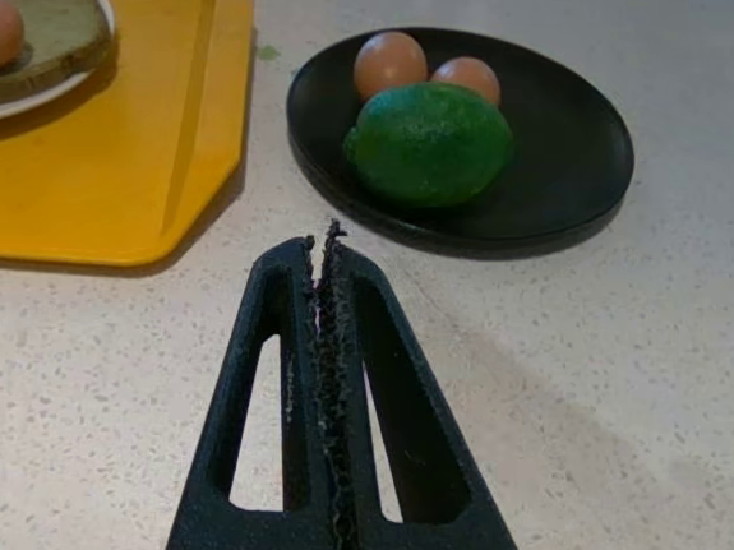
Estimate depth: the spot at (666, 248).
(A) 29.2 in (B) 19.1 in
(B) 19.1 in
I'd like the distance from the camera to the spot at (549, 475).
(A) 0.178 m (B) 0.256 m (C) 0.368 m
(C) 0.368 m
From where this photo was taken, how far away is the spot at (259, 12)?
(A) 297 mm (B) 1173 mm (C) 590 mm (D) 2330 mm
(C) 590 mm
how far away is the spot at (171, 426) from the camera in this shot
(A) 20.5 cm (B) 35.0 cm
(B) 35.0 cm
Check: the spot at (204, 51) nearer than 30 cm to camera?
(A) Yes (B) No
(B) No
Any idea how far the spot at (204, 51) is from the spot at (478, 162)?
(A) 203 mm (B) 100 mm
(A) 203 mm
